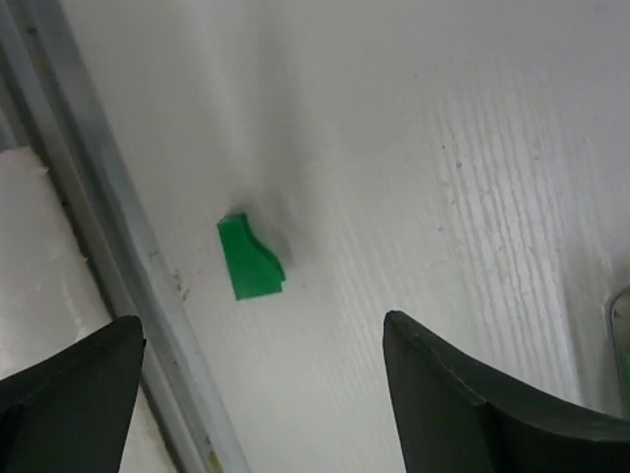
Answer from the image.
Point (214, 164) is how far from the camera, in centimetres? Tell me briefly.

Looking through the camera, point (214, 164) is about 20.6cm away.

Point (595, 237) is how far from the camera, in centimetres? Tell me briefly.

Relative to the camera, point (595, 237) sits at a depth of 20.8cm.

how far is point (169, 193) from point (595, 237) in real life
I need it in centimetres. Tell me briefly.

The 3D distance between point (595, 237) and point (169, 193) comes to 16.9cm.

